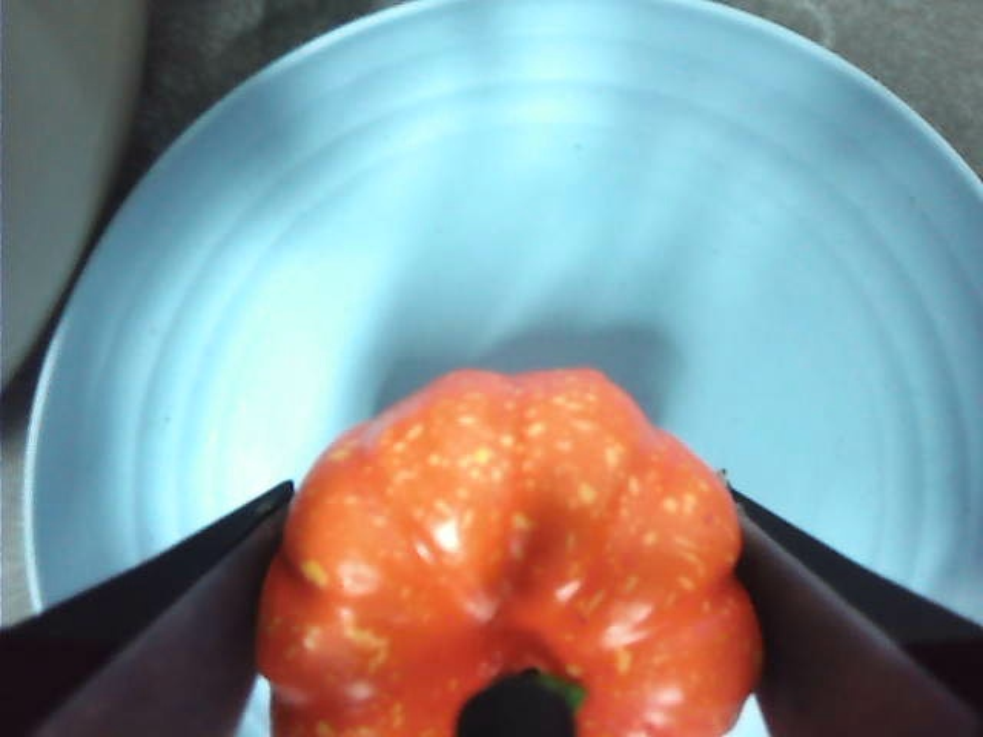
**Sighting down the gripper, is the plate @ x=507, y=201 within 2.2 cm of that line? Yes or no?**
no

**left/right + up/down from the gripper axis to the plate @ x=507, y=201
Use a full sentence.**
The in-plane displacement from the gripper axis to the plate @ x=507, y=201 amounts to 0.1 cm to the right and 5.1 cm up.

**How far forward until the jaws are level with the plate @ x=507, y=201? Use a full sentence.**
In the gripper's forward direction, the gap from the tips to the plate @ x=507, y=201 measures 3.9 cm.

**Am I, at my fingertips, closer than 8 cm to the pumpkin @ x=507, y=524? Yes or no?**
yes

